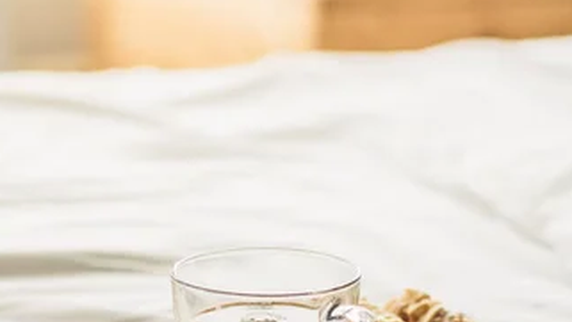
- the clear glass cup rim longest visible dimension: 0.095 metres
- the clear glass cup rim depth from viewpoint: 1.122 metres
